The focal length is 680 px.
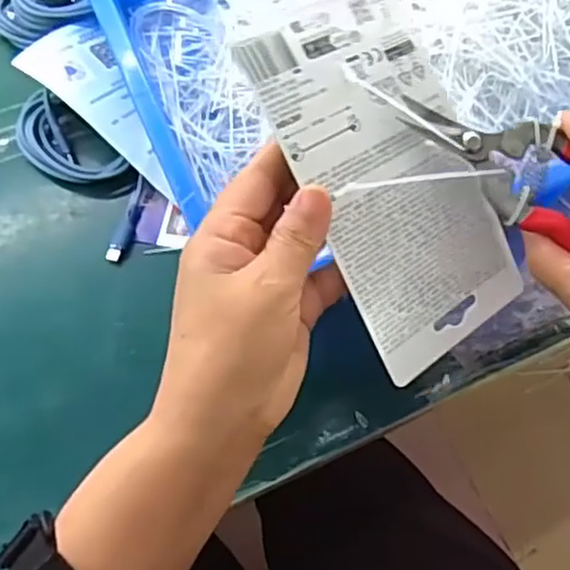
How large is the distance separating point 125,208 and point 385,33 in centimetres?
22.2

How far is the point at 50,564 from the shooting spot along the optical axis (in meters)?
0.286

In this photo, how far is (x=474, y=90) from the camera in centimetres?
41.8

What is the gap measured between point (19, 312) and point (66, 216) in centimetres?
7.1

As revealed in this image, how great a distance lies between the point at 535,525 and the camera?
1.048 metres

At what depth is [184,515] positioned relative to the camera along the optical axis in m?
0.285

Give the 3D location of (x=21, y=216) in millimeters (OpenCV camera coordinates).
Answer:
(-173, -47, 476)

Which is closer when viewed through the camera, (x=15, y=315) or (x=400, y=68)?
(x=400, y=68)

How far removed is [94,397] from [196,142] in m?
0.177

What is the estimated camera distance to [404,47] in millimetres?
335

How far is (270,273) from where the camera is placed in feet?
0.936

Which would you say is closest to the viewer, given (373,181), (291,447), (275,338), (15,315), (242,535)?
(275,338)

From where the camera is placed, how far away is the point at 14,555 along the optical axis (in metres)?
0.290

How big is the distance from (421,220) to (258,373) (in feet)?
0.380

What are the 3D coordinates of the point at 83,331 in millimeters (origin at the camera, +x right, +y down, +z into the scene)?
(-122, 28, 439)

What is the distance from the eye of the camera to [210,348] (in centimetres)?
27.4

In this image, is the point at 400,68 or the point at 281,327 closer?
the point at 281,327

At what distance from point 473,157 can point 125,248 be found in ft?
0.786

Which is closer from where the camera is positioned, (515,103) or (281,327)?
(281,327)

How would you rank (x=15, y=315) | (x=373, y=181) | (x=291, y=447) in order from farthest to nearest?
1. (x=15, y=315)
2. (x=291, y=447)
3. (x=373, y=181)

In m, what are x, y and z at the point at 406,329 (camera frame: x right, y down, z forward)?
(0.059, 0.021, 0.327)

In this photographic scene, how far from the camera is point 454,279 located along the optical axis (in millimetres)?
343

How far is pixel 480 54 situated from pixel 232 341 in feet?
0.877
